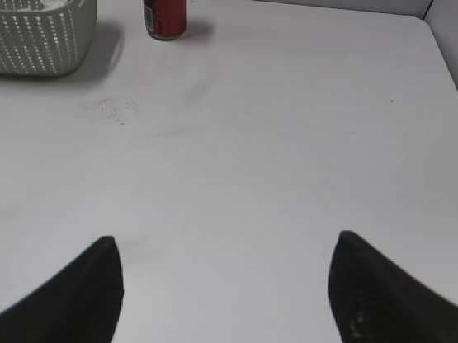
The distance from the fingertips to the basket at pixel (22, 37) is 16.1 inches.
